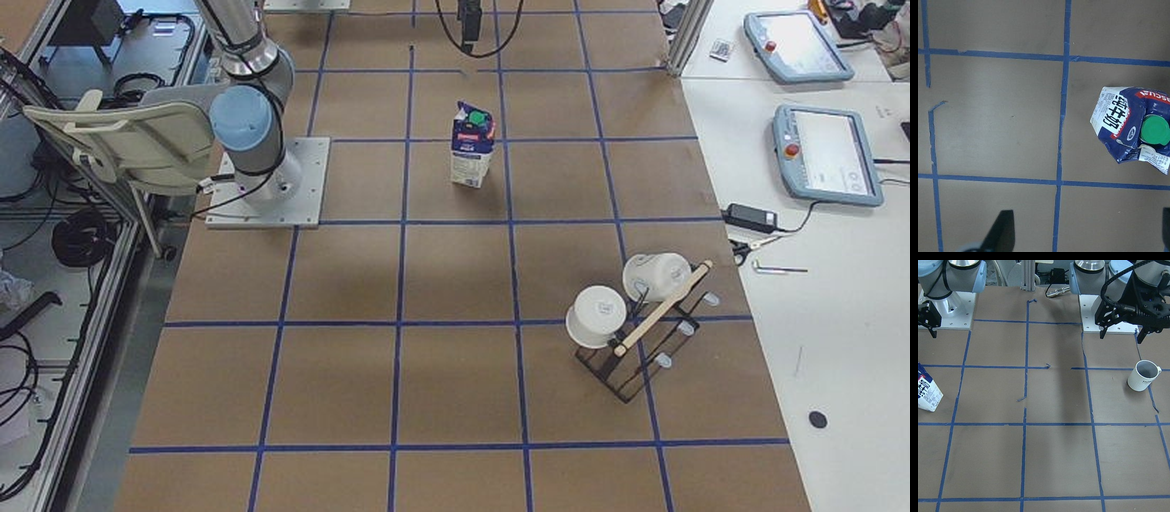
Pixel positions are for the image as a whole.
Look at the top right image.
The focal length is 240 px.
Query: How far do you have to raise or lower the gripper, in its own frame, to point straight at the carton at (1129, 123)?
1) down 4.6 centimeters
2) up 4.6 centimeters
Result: 2) up 4.6 centimeters
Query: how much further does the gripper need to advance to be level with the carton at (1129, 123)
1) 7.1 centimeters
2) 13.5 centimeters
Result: 2) 13.5 centimeters
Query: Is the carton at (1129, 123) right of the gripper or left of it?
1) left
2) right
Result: 2) right
